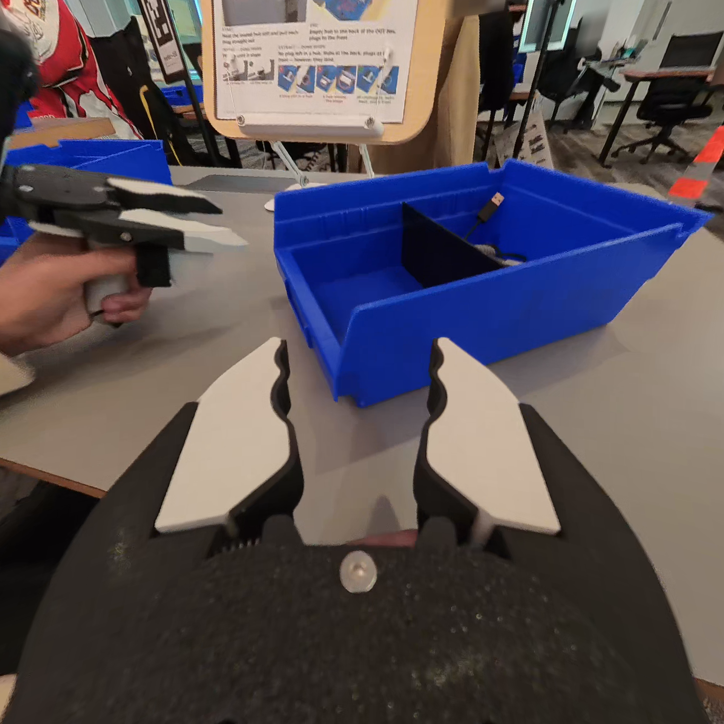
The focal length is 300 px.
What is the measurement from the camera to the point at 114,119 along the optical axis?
1126 millimetres

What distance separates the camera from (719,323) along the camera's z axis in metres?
0.292

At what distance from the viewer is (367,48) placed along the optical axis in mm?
397

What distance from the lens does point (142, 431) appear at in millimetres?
225

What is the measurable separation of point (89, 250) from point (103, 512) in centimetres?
27.3

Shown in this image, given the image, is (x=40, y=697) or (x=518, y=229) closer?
(x=40, y=697)

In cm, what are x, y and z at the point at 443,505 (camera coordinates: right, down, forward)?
(1.9, 3.3, 6.9)

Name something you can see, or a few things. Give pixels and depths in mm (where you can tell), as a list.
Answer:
- usb cable (488, 213)
- grey table (587, 431): 214 mm
- black divider (439, 250): 296 mm

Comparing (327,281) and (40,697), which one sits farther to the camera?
(327,281)

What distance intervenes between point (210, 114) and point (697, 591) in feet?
2.289

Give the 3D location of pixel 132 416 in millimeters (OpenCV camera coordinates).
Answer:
(-178, 42, 235)

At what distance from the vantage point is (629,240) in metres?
0.200

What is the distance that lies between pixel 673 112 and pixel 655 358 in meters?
4.858

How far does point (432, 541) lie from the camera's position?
57 mm

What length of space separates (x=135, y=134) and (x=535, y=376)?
1679mm

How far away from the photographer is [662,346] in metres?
0.273

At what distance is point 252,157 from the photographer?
3815 millimetres
